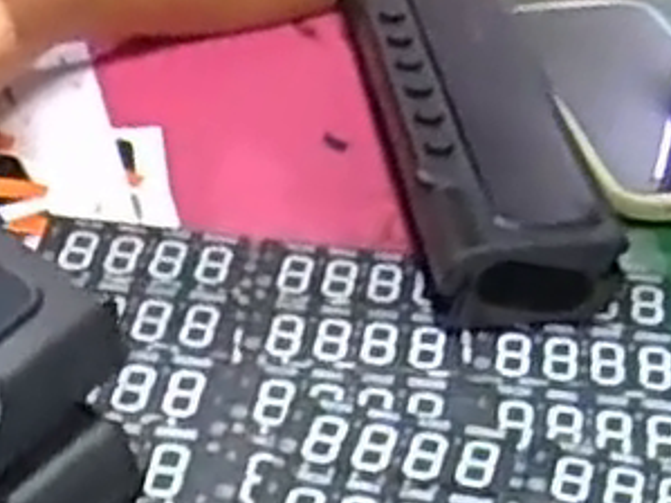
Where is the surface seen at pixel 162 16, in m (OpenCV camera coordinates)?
(-0.078, -0.106, 0.678)

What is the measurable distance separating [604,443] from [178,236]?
0.181 meters

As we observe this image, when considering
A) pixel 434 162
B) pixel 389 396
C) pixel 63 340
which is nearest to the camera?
pixel 63 340

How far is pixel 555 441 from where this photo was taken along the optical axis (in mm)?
489

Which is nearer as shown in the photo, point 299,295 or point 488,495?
point 488,495

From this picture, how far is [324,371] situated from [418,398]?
0.114 ft

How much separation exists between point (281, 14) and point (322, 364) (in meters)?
0.243

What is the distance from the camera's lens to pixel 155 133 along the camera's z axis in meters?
0.626

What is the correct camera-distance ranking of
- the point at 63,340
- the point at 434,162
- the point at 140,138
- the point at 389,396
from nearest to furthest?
1. the point at 63,340
2. the point at 389,396
3. the point at 434,162
4. the point at 140,138

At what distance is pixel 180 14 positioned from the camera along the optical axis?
682 millimetres

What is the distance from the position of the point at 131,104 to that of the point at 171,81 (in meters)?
0.026

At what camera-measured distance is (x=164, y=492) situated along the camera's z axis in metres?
0.467

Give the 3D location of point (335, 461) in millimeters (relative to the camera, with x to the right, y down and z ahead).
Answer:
(0, 67, 478)

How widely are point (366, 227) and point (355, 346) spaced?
73 mm

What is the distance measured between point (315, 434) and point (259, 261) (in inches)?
3.65

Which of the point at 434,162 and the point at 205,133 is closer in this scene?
the point at 434,162

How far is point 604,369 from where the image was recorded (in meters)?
0.519

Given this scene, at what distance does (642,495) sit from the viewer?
1.540 feet

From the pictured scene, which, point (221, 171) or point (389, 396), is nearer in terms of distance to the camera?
point (389, 396)

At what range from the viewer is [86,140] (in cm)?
61.6

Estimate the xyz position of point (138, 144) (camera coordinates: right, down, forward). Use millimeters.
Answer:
(-82, -44, 619)

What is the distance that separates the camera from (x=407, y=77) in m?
0.610

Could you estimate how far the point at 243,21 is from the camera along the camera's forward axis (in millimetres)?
697
